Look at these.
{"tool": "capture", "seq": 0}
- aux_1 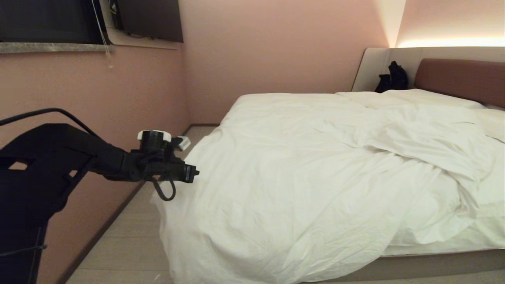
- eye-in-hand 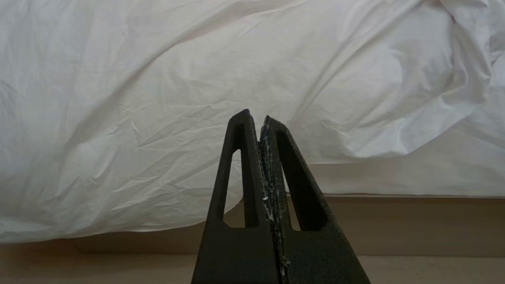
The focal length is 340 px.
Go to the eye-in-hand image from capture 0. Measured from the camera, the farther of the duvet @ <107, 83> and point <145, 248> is point <145, 248>.
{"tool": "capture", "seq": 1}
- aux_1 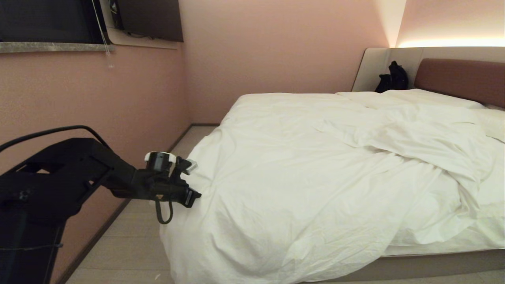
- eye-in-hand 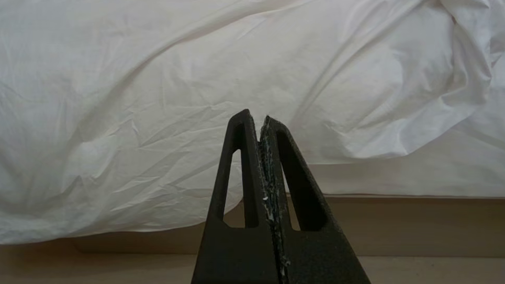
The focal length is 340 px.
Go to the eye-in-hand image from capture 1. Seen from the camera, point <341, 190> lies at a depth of 61.7 cm.
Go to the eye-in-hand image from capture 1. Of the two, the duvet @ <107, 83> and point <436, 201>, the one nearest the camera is the duvet @ <107, 83>.
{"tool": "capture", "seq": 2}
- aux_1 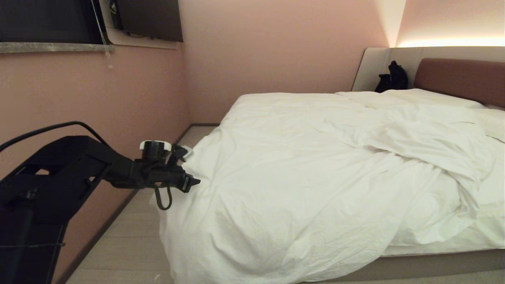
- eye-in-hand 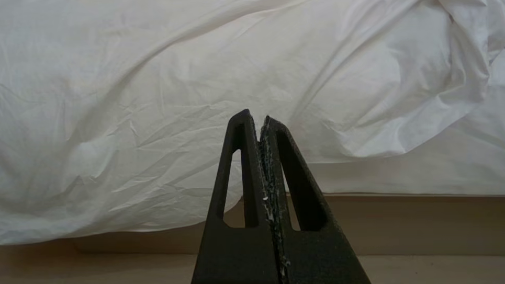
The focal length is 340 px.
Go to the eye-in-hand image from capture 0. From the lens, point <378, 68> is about 48.5 cm away.
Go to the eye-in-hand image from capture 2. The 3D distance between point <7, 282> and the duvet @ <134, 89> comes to 66.4 cm.
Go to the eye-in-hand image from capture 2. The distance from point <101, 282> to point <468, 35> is 86.3 cm.
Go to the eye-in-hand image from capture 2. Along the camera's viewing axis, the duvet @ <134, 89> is 46.1 cm out.
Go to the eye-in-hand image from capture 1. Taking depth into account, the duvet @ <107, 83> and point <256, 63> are 20.7 cm apart.
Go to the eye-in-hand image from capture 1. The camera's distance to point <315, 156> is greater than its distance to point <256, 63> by 7.2 cm.
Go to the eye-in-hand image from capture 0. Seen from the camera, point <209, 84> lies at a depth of 45.3 cm.
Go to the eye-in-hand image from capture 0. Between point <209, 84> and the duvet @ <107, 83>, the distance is 14.2 cm.
